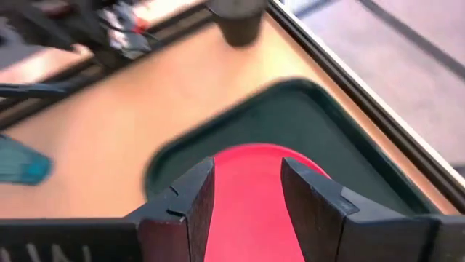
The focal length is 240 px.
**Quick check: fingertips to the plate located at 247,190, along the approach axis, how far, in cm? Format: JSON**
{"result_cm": 23.0}

